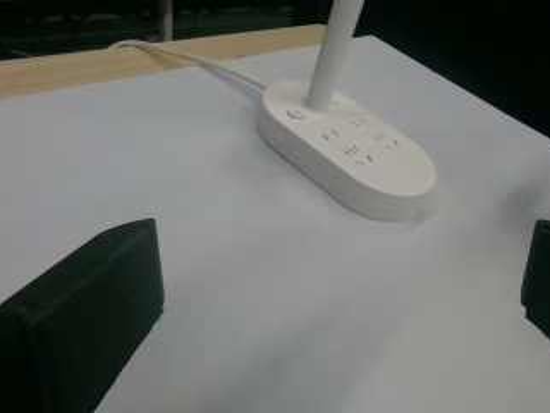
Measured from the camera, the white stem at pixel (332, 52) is 30.1 cm away.
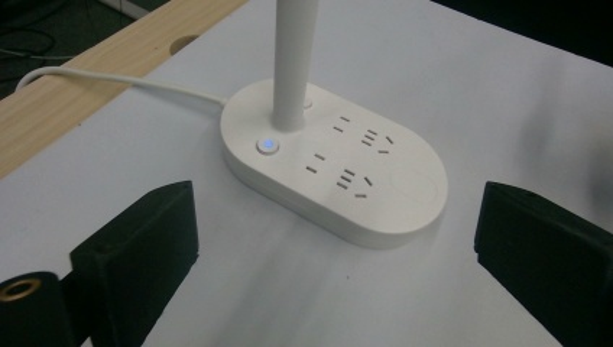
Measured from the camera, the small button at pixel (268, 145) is 22.5 cm away.
